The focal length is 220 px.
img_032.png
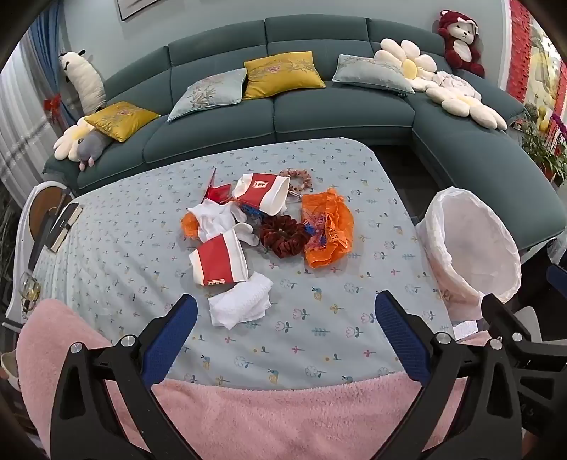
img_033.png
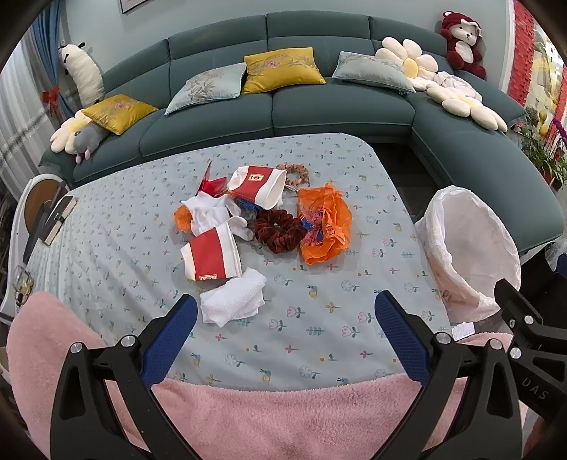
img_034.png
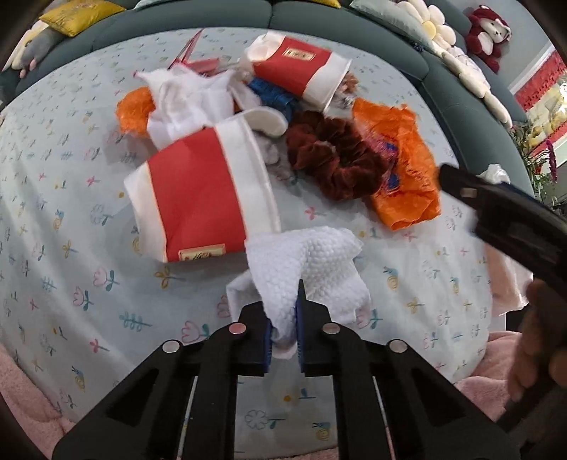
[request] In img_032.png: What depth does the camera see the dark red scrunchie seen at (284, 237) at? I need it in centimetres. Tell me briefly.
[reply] 35.7 centimetres, roughly.
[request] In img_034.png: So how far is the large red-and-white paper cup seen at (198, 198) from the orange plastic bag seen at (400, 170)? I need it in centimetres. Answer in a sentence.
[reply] They're about 17.9 centimetres apart.
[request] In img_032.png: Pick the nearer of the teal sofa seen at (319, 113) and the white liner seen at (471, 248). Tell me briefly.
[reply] The white liner.
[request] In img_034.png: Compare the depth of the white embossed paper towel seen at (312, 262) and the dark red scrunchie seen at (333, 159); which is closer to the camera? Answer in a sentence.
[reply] The white embossed paper towel is nearer the lens.
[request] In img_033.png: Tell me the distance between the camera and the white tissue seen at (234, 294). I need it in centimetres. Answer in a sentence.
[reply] The camera is 27.7 centimetres from the white tissue seen at (234, 294).
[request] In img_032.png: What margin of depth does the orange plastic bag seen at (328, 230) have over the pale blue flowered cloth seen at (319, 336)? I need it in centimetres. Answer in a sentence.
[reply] The orange plastic bag seen at (328, 230) is farther by 8.6 centimetres.
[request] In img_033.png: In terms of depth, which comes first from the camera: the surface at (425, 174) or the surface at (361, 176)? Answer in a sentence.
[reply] The closer one is the surface at (361, 176).
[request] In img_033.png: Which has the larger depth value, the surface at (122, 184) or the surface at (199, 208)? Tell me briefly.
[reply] Farther: the surface at (122, 184)
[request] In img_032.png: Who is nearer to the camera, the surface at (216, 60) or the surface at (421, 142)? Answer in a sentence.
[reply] The surface at (421, 142) is closer to the camera.
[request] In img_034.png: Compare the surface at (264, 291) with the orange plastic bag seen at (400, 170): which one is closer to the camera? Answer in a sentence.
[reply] The surface at (264, 291) is in front.
